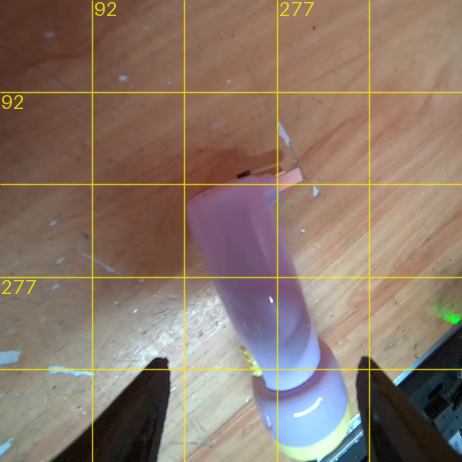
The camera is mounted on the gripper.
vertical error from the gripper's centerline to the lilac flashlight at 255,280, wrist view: up by 2.3 centimeters
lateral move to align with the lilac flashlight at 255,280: left by 0.2 centimeters
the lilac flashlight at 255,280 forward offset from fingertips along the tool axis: 1.9 centimeters
